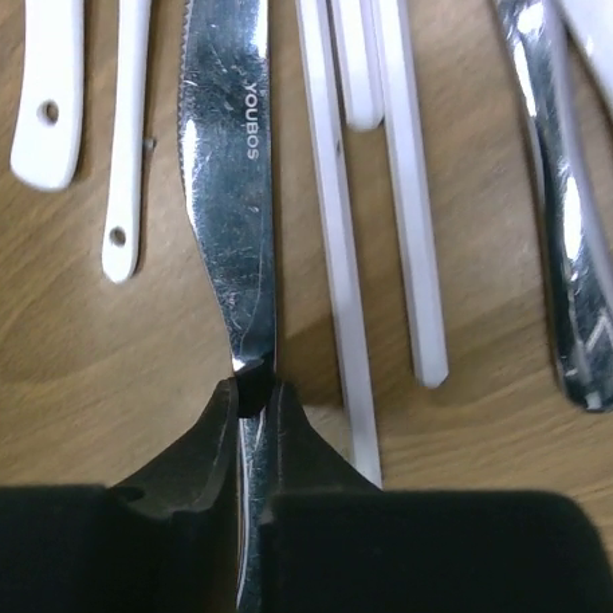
<question>quick one: does the white plastic handle seen at column 43, row 160 have to move left or right to line up with the gripper?</question>
<answer>right</answer>
<question>Pretend the robot grabs the silver knife seen at column 226, row 121 and brings it to the white plastic handle seen at column 43, row 160. Does the gripper carry it left or right in the frame?</question>
<answer>left</answer>
<question>Hey, if I nudge the gripper 0.09 meters forward, are the fingertips going to end up past the white plastic handle seen at column 43, row 160? Write 1 for yes and 0 for no.</question>
<answer>1</answer>
